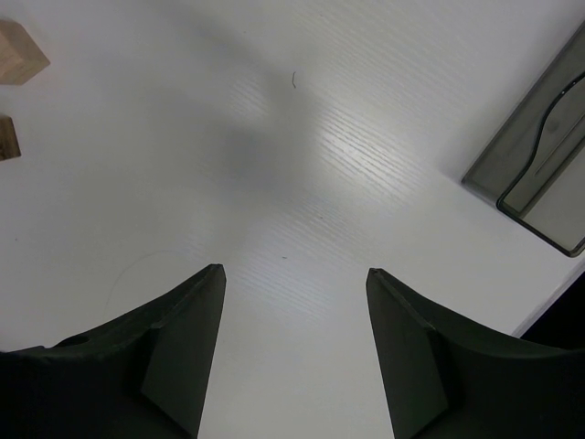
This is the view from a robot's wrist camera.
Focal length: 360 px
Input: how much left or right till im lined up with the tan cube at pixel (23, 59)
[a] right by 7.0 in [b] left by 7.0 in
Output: [b]
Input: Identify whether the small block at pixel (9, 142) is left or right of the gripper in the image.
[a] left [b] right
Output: [a]
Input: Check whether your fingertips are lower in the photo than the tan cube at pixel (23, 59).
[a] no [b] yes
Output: [b]
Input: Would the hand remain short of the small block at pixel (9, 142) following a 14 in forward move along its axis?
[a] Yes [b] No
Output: [b]
